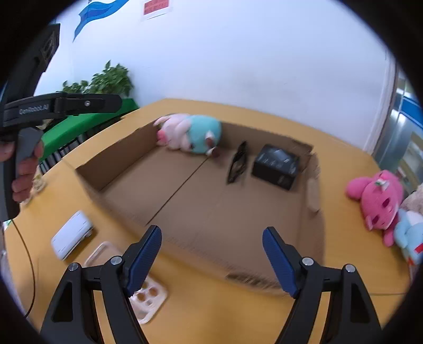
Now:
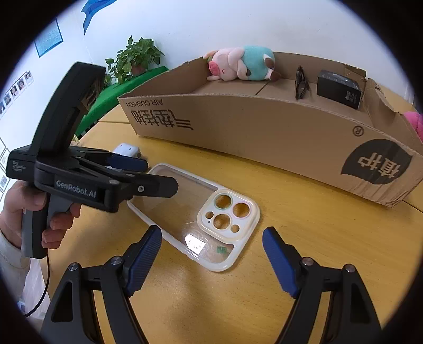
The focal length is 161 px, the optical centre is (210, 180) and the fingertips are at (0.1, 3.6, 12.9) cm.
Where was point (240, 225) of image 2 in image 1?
[152, 301]
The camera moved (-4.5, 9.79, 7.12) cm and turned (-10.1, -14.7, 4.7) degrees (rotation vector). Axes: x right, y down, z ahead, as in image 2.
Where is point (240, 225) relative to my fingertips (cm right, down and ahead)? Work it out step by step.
In image 1: (152, 301)
Lens distortion: too large to triangulate
Depth ~ 13.1 cm
Right of the camera ~ 2.5 cm
Down from the camera ~ 3.8 cm
From the fingertips = (right, down, depth) - fingertips = (2.5, 3.8, 13.1) - (0.1, 3.6, 12.9) = (2.4, 0.2, 0.2) cm
Would closing now pinch that exact spot? maybe
